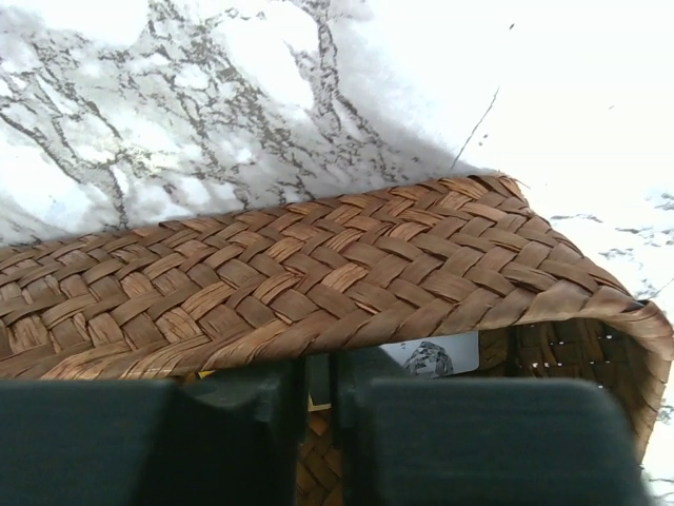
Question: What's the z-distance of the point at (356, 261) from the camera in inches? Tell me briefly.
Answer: Roughly 4.4 in.

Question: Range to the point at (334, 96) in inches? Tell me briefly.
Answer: 5.2 in or so.

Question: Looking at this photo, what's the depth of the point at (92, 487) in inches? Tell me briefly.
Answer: Around 1.1 in.

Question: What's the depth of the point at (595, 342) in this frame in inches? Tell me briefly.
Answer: 4.6 in or so.

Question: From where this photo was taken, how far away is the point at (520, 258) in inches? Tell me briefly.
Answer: Around 4.1 in.

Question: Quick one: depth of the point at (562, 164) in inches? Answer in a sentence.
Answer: It's 5.7 in away.

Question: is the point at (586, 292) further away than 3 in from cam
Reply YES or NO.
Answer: YES.

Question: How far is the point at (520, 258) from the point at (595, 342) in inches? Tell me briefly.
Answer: Approximately 1.5 in.

